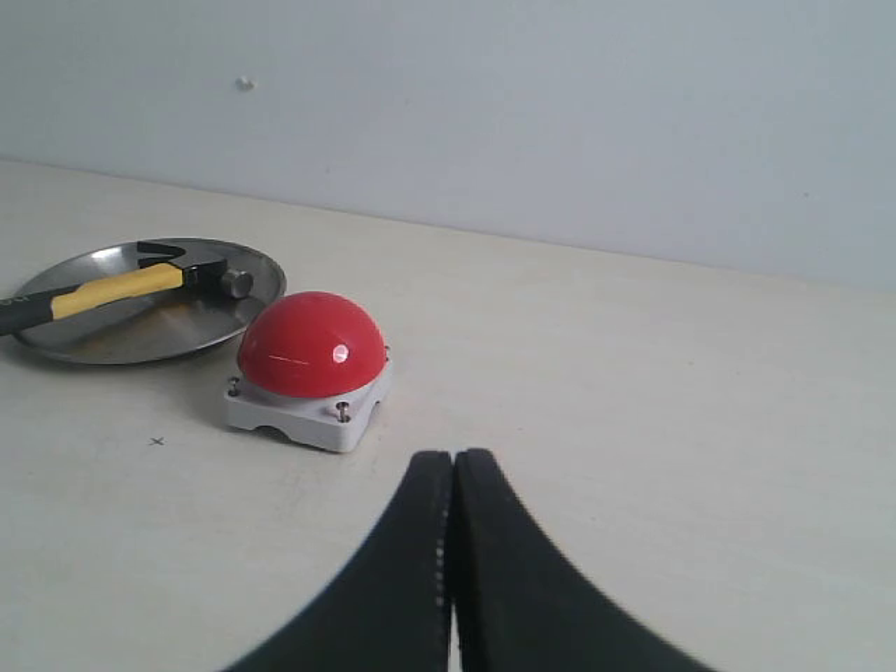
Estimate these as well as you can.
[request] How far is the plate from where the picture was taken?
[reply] 544 mm.
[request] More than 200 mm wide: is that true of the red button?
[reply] No.
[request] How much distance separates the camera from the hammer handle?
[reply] 485 mm.
